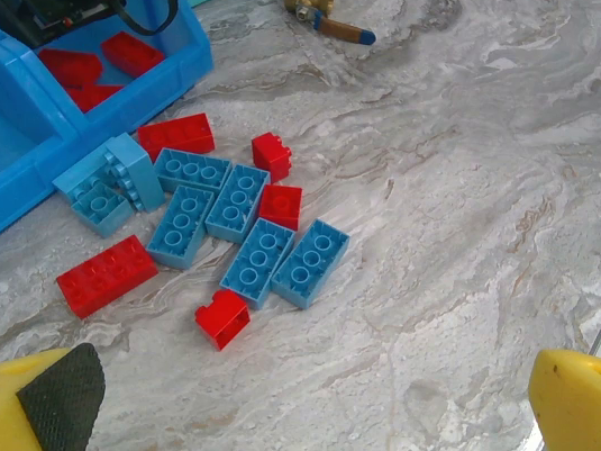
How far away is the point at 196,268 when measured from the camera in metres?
0.350

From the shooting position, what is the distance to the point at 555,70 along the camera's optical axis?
49.2cm

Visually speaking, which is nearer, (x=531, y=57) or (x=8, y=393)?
(x=8, y=393)

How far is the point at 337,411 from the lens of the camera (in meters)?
0.297

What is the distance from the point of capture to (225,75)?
0.472 meters

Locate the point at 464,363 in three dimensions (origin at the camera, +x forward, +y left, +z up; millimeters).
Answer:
(315, -117, -99)

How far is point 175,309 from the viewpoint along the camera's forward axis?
333 mm

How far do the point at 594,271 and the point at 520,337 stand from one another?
95 mm

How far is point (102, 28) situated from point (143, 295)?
13.20 inches

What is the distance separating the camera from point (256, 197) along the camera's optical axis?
35.7 cm

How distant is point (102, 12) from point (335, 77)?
0.769 ft

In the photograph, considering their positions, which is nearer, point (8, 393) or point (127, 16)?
point (8, 393)

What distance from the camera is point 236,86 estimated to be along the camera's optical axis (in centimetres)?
46.5

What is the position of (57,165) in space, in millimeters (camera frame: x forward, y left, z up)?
(352, 195, 48)

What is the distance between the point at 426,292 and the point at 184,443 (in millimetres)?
201

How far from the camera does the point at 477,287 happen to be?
34.7 centimetres

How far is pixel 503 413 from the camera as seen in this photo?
0.299m

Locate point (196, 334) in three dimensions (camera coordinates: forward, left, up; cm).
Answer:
(32.3, 7.6, -7.9)

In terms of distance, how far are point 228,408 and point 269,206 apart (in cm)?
15.2

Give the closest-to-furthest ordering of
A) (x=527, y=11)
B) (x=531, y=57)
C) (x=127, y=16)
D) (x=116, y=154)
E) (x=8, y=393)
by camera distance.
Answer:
(x=8, y=393)
(x=116, y=154)
(x=127, y=16)
(x=531, y=57)
(x=527, y=11)

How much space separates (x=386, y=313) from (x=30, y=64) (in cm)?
32.2

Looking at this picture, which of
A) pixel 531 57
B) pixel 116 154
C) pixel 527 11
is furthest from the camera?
pixel 527 11

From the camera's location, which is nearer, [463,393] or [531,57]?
[463,393]
